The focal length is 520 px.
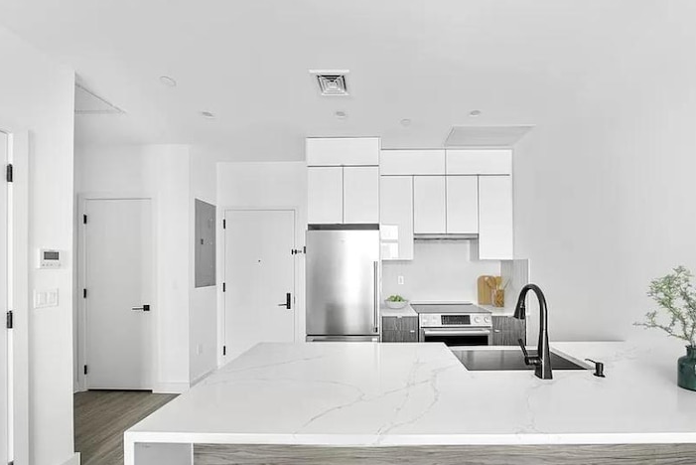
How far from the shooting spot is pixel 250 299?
5.70m

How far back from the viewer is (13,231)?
9.11 ft

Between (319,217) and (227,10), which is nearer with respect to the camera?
(227,10)

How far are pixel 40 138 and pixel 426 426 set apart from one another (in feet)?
9.27

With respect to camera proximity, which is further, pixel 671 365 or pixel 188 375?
pixel 188 375

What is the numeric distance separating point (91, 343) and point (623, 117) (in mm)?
5038

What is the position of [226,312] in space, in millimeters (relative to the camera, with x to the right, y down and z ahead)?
(-1323, 893, 5721)

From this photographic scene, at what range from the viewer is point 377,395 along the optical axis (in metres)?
1.53

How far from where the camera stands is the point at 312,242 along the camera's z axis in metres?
4.54

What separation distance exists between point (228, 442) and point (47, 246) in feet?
7.80

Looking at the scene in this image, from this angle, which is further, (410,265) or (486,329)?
(410,265)

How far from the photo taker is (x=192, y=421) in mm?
1293

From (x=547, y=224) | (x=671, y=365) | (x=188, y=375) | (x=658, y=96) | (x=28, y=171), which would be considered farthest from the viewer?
(x=188, y=375)

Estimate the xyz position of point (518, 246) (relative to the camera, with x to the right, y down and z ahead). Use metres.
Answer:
(1.57, 0.14, 4.62)

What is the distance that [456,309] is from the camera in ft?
15.3

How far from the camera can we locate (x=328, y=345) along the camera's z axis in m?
2.47

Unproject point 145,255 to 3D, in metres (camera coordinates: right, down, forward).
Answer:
(-2.00, 0.24, 5.23)

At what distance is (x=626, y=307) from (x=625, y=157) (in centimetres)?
83

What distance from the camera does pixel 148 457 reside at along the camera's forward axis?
1307 mm

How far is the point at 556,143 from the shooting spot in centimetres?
384

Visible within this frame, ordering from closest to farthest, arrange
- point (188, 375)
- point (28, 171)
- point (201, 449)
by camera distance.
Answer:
point (201, 449)
point (28, 171)
point (188, 375)

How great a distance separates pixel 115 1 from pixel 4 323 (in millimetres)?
1684

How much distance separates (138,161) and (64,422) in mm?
2854
